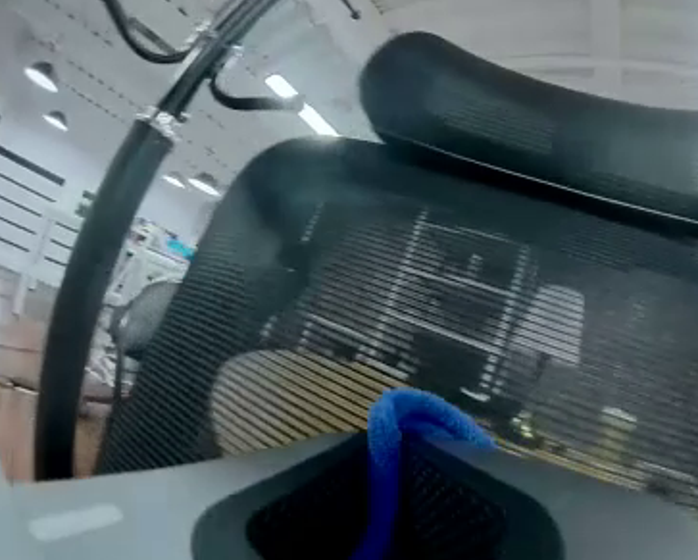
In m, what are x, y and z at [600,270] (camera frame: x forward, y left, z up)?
(0.138, -0.151, 0.007)

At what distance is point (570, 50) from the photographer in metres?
1.244

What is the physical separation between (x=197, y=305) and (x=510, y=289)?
0.205 m

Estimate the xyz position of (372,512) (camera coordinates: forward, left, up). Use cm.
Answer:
(9.0, -0.6, -8.5)

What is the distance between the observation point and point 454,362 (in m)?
0.145

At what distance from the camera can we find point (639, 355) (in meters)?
0.108

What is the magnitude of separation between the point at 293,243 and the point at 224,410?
119mm

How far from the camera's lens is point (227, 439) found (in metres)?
0.152

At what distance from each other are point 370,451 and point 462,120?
23.1 centimetres

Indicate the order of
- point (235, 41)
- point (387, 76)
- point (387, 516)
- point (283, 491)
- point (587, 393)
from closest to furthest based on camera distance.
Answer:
point (283, 491) → point (387, 516) → point (587, 393) → point (387, 76) → point (235, 41)

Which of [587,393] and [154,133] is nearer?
[587,393]

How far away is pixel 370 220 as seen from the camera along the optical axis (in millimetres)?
204

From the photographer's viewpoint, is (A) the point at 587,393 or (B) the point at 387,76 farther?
(B) the point at 387,76

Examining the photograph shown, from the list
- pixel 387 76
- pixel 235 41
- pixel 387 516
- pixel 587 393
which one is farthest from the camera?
pixel 235 41

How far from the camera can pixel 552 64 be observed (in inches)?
54.99

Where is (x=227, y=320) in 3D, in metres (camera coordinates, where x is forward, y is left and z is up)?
(0.188, 0.080, -0.026)

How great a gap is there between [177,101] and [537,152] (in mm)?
349

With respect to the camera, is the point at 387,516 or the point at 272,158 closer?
the point at 387,516

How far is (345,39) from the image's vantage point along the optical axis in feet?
5.571

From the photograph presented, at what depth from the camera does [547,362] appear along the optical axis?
12.7 centimetres

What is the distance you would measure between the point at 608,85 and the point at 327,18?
180.6 centimetres

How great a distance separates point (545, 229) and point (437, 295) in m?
0.086

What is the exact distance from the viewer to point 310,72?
8.015 ft
